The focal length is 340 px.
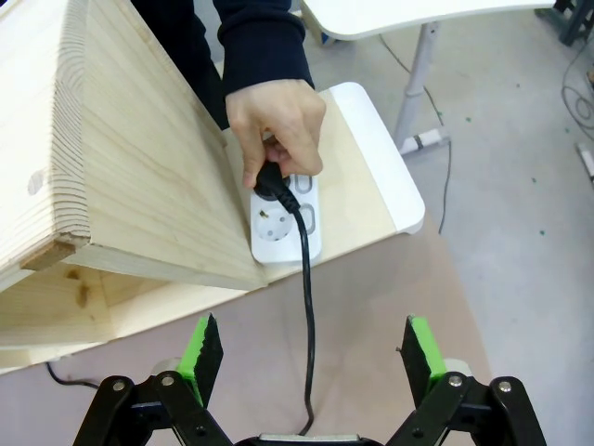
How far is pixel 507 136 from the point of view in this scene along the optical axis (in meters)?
1.350

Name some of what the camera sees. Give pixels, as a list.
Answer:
- power strip [286, 221]

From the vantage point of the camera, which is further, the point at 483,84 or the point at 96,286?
the point at 483,84

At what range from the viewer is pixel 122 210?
120mm

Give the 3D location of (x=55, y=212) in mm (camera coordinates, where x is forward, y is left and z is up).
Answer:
(81, 71, 5)

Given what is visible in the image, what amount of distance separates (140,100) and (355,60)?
165.7 cm

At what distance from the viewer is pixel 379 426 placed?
0.356 m

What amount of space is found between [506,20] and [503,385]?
2304 millimetres

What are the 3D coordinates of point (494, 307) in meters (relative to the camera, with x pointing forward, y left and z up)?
(1.206, -0.814, -0.315)

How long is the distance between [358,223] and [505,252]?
1.210 m

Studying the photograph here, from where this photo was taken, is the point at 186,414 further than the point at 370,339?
No

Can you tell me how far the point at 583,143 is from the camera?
1290 mm

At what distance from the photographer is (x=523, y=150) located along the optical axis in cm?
132.4

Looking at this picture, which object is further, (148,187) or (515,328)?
(515,328)

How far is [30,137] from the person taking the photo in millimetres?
87

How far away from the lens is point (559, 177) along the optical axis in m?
1.276

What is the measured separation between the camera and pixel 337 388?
0.373m

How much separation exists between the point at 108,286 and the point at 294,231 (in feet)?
0.791
